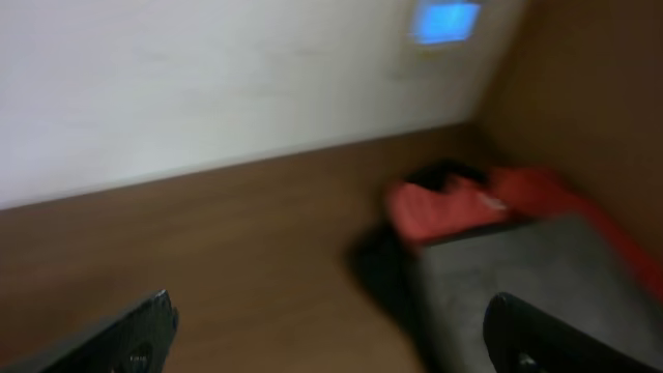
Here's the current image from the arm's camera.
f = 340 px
<question>Which is farther away in this picture, the grey-olive garment at (518, 275) or the table at (207, 238)?</question>
<answer>The table.</answer>
<question>Find the depth of the red garment at (455, 211).</question>
<answer>0.48 m.</answer>
<question>Which object lies further away from the lens, pixel (229, 279) or pixel (480, 21)?</question>
<answer>Pixel (480, 21).</answer>
<question>is pixel (507, 182) closer than 0.31 m to the camera
Write 1 for yes and 0 for no.</question>
<answer>0</answer>
<question>So which is further, pixel (453, 197) or pixel (332, 183)?</question>
<answer>Pixel (332, 183).</answer>
<question>I'd like the distance from the camera to pixel (143, 148).</question>
<answer>0.51 m.</answer>
<question>Give me the range from the camera to pixel (594, 130).</question>
<answer>0.50 m.</answer>
